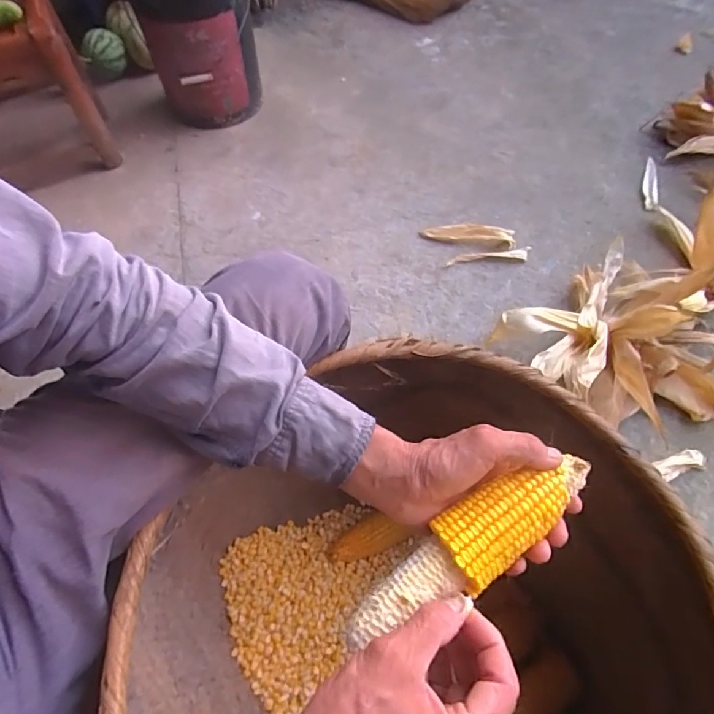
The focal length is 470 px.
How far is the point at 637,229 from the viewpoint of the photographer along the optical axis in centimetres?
112.5

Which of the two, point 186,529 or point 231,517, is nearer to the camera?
point 186,529

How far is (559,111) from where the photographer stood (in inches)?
54.91

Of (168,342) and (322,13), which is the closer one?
(168,342)

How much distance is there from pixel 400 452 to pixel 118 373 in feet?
0.66

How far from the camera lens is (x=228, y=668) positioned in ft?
1.91

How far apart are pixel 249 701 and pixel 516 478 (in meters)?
0.48

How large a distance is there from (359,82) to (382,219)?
2.076 feet

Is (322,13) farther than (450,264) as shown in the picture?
Yes

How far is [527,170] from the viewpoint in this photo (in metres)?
1.23

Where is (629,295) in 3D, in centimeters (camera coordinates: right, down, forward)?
(55.5, -12.5, 96.2)

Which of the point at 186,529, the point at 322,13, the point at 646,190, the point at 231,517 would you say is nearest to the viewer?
the point at 186,529

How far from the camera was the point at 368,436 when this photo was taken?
1.114 ft

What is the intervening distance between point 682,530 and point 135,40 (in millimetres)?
1757

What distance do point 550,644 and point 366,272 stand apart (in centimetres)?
74.1

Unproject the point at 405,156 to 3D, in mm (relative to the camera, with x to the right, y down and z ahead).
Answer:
(130, -535, 1260)

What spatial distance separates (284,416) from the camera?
1.078ft

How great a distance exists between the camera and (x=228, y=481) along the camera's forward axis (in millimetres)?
610

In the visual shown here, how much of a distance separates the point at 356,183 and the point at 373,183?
1.71 inches

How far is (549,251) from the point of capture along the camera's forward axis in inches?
42.83

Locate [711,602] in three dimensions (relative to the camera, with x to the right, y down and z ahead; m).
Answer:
(0.274, 0.189, 0.365)

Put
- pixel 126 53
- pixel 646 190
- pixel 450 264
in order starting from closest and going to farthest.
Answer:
pixel 450 264 → pixel 646 190 → pixel 126 53

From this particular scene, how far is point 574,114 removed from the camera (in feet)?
4.46
